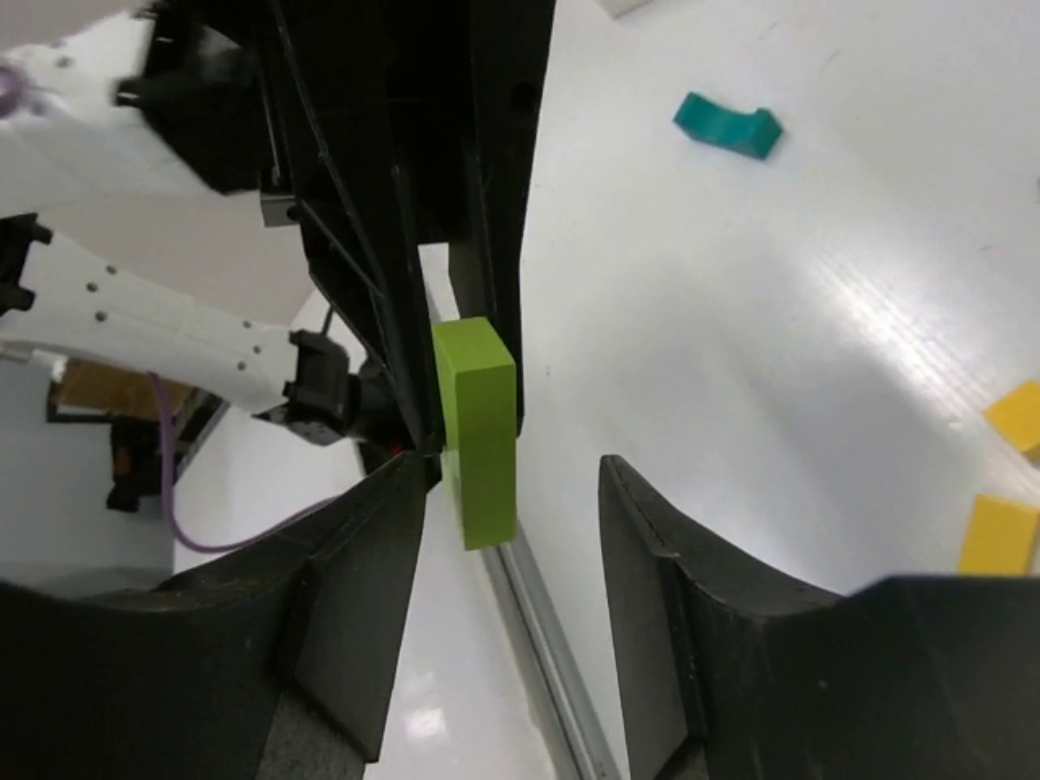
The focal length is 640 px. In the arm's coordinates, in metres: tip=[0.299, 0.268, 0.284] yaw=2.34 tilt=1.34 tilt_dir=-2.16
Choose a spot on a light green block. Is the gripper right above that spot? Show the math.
Light green block: pixel (475, 361)
Going straight down, the gripper lands at: (509, 467)
Error right in the image ≈ 0.011 m, after correcting for the viewing angle (in raw pixels, the point is left of the landing spot)
Error up in the image ≈ 0.016 m
Image right, in the arm's axes = (cos(yaw), sin(yaw)) = (cos(2.34), sin(2.34)) = (-0.696, 0.718)
Image up, in the arm's axes = (-sin(yaw), cos(yaw)) = (-0.718, -0.696)
Move = error right × image right + error up × image up = 0.011 × (-0.696, 0.718) + 0.016 × (-0.718, -0.696) = (-0.019, -0.003) m
Goal = tip + move = (0.299, 0.268) + (-0.019, -0.003) = (0.280, 0.265) m
Length of the move = √((-0.019)² + (-0.003)²) = 0.019 m
Lined up (within 0.02 m)? 0.019 < 0.02, so yes
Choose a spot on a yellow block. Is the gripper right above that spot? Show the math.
Yellow block: pixel (1001, 527)
Going straight down, the gripper lands at: (509, 467)
Error right in the image ≈ 0.066 m
Error up in the image ≈ 0.011 m, after correcting for the viewing angle (in raw pixels, the point is below the landing spot)
Image right, in the arm's axes = (cos(yaw), sin(yaw)) = (cos(2.34), sin(2.34)) = (-0.696, 0.718)
Image up, in the arm's axes = (-sin(yaw), cos(yaw)) = (-0.718, -0.696)
Move = error right × image right + error up × image up = 0.066 × (-0.696, 0.718) + 0.011 × (-0.718, -0.696) = (-0.054, 0.040) m
Goal = tip + move = (0.299, 0.268) + (-0.054, 0.040) = (0.245, 0.308) m
Length of the move = √((-0.054)² + 0.040²) = 0.067 m
Lined up (within 0.02 m)? 0.067 ≥ 0.02, so no
